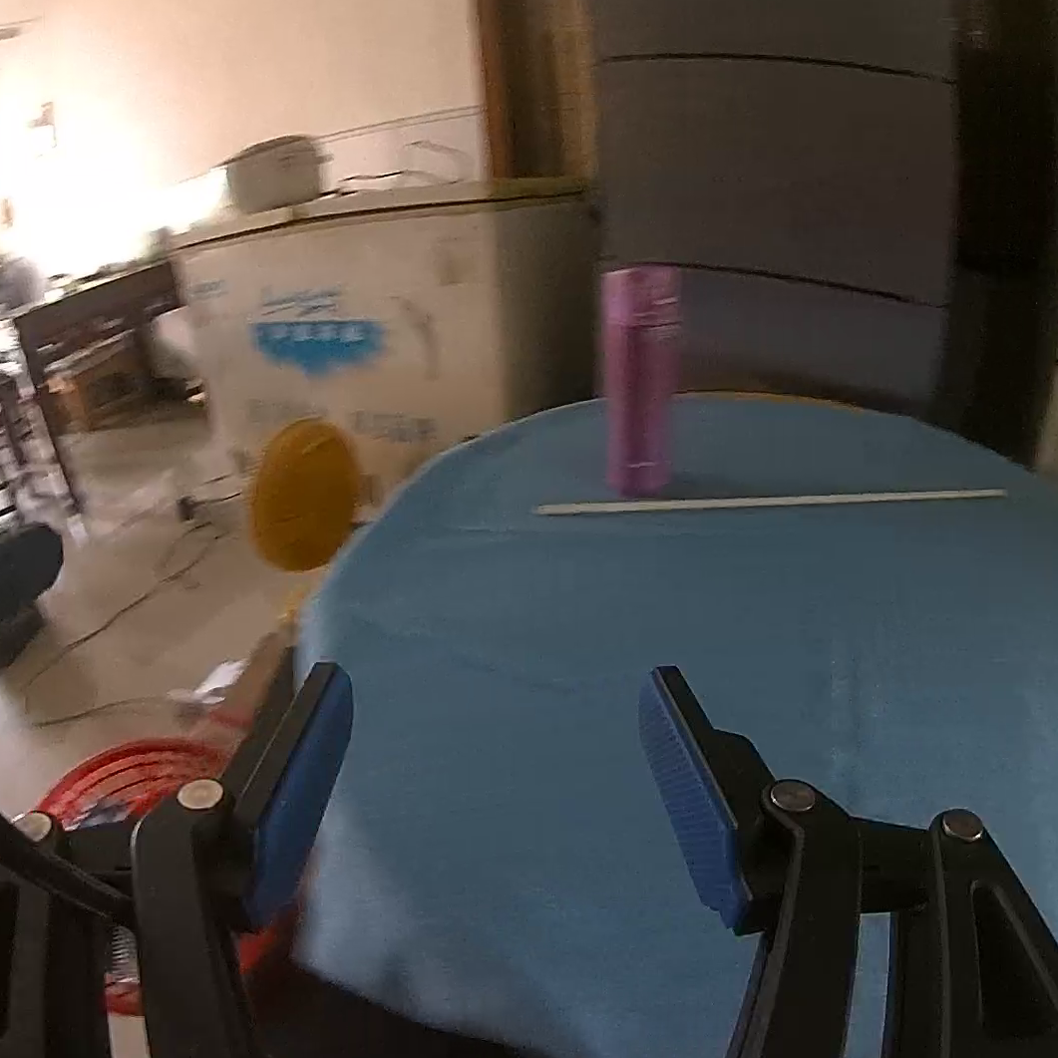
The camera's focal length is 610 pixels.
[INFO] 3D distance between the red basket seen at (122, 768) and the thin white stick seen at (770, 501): 63.5 centimetres
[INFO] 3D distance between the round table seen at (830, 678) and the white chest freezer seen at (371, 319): 117.7 centimetres
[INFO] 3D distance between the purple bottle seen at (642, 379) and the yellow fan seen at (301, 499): 89.2 centimetres
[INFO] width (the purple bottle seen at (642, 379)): 7.0 centimetres
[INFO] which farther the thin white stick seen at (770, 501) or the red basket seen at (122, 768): the thin white stick
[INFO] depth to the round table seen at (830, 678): 35.6 centimetres
